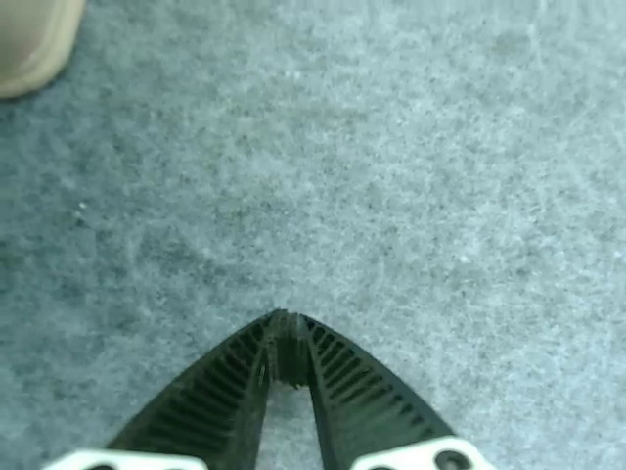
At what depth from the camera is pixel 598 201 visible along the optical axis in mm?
140

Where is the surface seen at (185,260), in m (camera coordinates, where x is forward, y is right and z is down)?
(0.123, -0.038, 0.007)

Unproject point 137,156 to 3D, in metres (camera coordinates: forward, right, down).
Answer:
(0.123, -0.051, -0.022)

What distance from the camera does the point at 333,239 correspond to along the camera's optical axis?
129 mm

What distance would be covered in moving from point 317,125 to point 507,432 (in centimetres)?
10.7

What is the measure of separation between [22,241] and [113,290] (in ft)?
0.088

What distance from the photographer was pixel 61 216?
12.0cm

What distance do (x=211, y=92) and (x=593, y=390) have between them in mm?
146

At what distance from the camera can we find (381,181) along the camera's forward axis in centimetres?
13.2

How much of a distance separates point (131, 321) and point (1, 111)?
0.220 ft

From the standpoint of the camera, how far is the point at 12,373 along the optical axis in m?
0.116

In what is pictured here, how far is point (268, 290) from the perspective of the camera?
126 mm

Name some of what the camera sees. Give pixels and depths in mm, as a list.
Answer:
- basket (28, 44): 113 mm

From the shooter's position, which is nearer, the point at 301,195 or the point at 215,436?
the point at 215,436

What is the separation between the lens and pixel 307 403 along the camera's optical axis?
0.406ft

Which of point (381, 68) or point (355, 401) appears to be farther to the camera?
point (381, 68)

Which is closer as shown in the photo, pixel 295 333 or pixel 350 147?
pixel 295 333

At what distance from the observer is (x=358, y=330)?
0.423 ft
